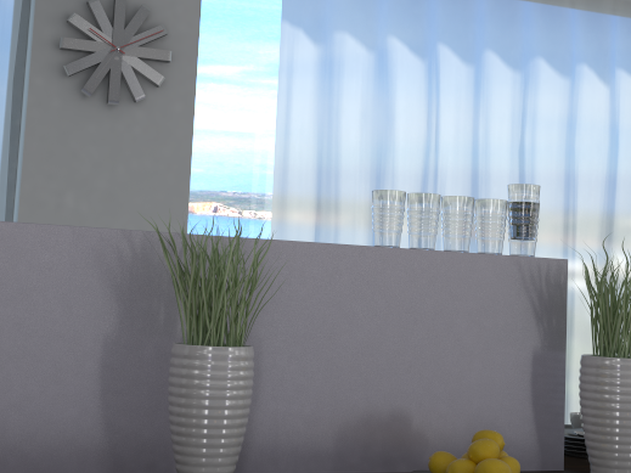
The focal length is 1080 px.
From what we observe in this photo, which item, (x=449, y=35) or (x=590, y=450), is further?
(x=449, y=35)

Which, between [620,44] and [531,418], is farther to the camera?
[620,44]

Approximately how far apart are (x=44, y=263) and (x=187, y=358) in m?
0.33

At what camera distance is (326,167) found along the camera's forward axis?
17.4ft

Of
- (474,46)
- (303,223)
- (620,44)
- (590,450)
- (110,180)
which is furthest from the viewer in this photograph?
(620,44)

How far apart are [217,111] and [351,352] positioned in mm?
3350

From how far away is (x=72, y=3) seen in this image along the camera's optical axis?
15.9ft

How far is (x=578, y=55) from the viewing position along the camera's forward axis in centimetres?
589

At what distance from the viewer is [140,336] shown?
2.01 meters

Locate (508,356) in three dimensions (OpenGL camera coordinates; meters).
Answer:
(0.41, -0.25, -2.28)

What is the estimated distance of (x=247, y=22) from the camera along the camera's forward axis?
5.42 meters

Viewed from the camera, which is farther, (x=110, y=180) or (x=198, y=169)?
(x=198, y=169)

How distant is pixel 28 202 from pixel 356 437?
2966mm

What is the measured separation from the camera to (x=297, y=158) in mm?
5270

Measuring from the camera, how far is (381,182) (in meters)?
5.43

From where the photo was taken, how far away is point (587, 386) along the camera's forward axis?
2.21m

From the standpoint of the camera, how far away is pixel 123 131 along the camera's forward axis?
4896 millimetres

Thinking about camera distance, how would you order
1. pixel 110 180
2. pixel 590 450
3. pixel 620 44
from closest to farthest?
pixel 590 450 < pixel 110 180 < pixel 620 44

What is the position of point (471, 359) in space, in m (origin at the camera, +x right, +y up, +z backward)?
(0.32, -0.25, -2.25)

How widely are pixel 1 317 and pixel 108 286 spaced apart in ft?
0.64

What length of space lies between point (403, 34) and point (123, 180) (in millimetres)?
1655

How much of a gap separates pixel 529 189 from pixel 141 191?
2.88m

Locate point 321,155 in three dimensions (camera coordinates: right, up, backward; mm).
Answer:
(30, 402, -5290)
